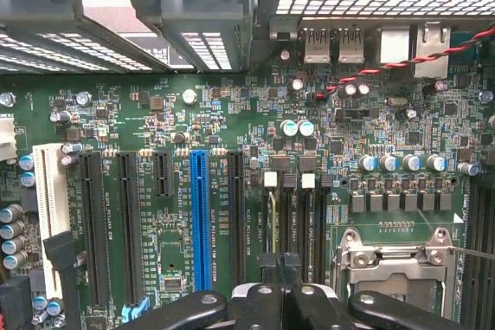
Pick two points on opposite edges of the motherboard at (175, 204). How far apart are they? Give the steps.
Actual size ≈ 26.9 cm
Opposite edges: (8, 214), (469, 187)
Size in the image = sqrt((469 - 8)^2 + (214 - 187)^2) = 462 px
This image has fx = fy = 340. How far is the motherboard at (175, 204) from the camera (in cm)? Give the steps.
Depth = focal length * actual size / size in the image = 340 * 26.9 / 462 = 19.8 cm
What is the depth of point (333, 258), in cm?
20.5
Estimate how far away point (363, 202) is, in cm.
19.6
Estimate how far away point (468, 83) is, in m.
0.197
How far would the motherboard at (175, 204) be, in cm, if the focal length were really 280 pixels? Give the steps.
Depth = focal length * actual size / size in the image = 280 * 26.9 / 462 = 16.3 cm
